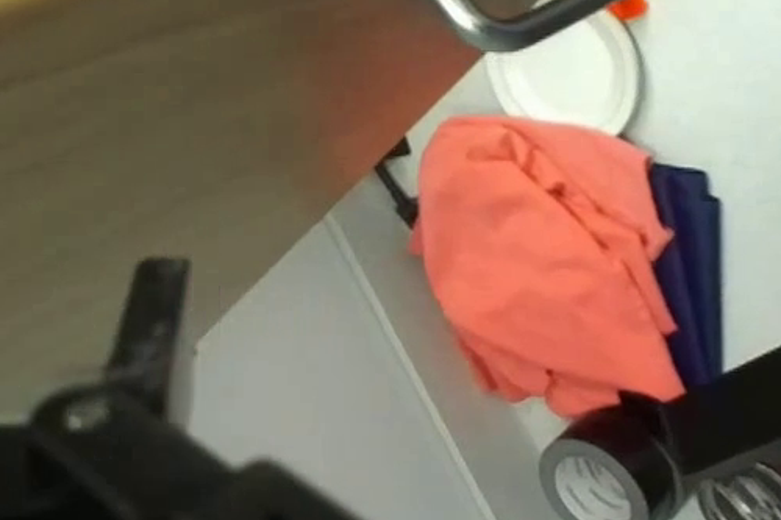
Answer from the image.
From the image, the width of the pink cloth at <542, 236> is estimated at 22.1 centimeters.
Comparing how far the metal handle at <494, 33> and the tape roll at <613, 481> are from the camera, the farther is the tape roll.
The camera's distance to the pink cloth at <542, 236> comes out to 105.2 centimeters.
The pink cloth at <542, 236> lies at a distance from the tape roll at <613, 481> of about 23.8 centimeters.
